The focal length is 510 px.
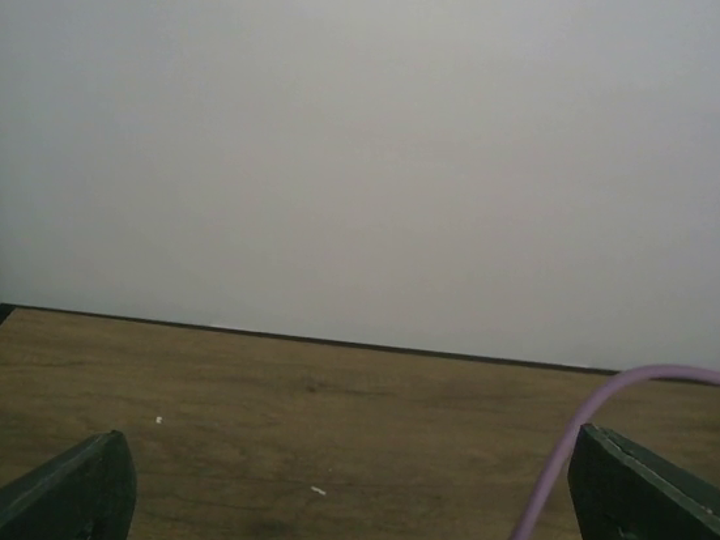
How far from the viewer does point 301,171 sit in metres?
0.620

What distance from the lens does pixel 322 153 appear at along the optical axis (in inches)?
24.11

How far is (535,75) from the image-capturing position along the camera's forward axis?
59.5 centimetres

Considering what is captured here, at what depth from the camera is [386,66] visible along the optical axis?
1.876 feet

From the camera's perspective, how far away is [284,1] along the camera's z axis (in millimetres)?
530

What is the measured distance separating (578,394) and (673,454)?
0.131 meters

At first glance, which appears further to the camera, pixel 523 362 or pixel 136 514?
pixel 523 362

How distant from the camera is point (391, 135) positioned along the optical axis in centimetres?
61.1

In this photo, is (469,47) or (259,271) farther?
(259,271)

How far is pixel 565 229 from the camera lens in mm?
698

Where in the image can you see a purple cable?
(548, 476)

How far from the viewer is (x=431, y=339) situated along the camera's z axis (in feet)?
2.509

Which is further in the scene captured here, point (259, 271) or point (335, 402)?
point (259, 271)

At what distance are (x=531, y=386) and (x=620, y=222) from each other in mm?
256

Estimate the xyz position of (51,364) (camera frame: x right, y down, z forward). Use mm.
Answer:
(-346, 106, 563)

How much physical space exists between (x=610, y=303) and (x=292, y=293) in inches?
18.66

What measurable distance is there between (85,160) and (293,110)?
24.9 cm

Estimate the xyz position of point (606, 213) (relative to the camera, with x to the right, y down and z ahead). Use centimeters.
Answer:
(33.3, -7.6, 69.4)
